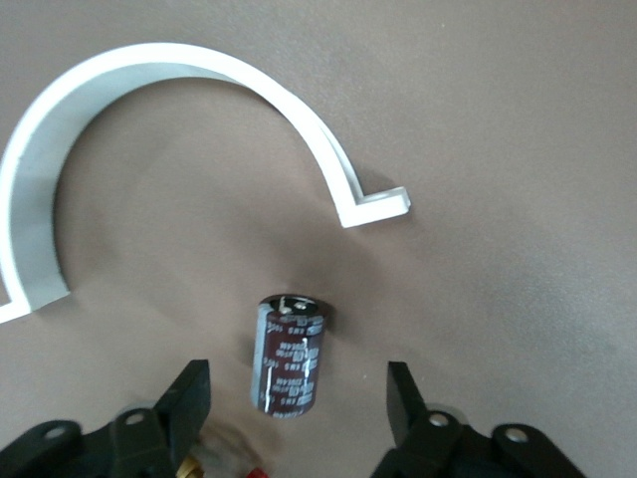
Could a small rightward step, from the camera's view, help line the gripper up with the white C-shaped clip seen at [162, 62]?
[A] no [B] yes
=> [A] no
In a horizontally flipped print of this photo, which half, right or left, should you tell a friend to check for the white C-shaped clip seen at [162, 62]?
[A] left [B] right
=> [B] right
